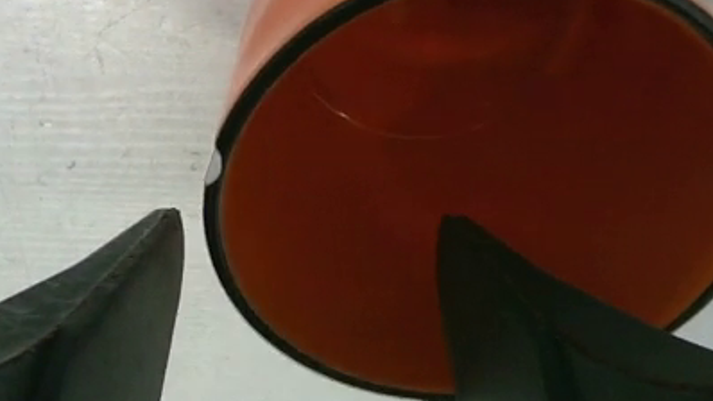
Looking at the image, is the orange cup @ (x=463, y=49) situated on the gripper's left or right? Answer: right
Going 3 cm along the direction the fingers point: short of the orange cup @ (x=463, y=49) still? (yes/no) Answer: yes
